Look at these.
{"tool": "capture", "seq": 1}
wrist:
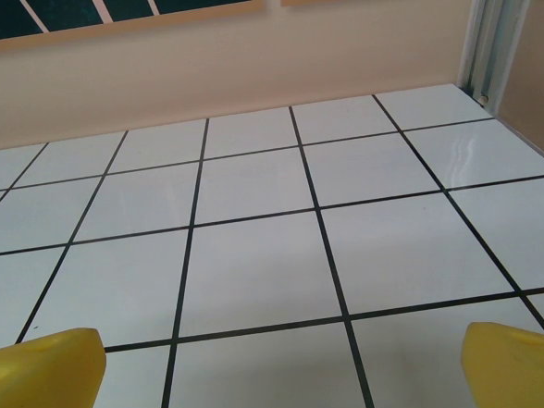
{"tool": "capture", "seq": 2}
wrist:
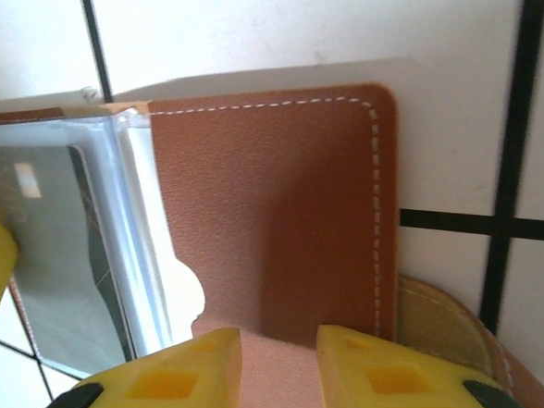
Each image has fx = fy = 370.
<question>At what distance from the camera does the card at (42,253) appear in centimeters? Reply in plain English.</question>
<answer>12.8 cm.</answer>
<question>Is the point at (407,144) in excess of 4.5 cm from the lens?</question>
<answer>yes</answer>
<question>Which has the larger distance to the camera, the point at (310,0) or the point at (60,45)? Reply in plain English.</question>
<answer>That would be the point at (60,45).</answer>
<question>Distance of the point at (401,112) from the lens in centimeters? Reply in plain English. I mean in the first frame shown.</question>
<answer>I'd estimate 40.0 cm.</answer>
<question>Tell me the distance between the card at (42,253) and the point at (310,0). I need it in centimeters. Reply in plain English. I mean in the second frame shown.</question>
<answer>Around 12.0 cm, point to point.</answer>
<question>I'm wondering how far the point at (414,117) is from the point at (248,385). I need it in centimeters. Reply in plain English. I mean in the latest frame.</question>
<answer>It's about 8.7 cm.</answer>
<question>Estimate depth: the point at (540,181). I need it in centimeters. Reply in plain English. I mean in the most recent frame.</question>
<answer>The depth is 6.4 cm.</answer>
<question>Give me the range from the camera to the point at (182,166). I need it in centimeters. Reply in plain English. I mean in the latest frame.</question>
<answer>It's about 9.0 cm away.</answer>
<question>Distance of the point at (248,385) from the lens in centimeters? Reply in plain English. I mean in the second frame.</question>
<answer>Roughly 10.7 cm from the viewpoint.</answer>
